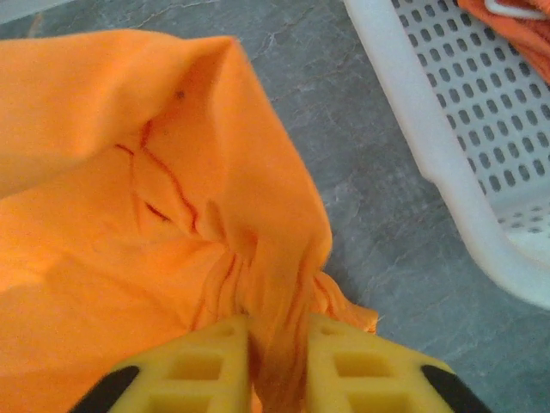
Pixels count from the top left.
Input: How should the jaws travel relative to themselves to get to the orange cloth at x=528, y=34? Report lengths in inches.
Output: 6.1 inches to the right; 3.0 inches up; 6.4 inches forward.
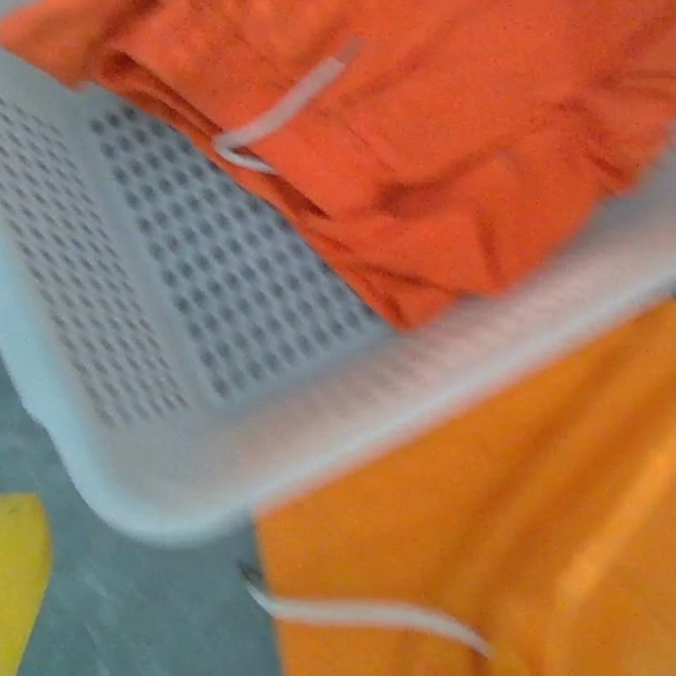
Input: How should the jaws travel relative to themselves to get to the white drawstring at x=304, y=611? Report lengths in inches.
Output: 1.1 inches to the left; 7.1 inches down; 4.7 inches forward.
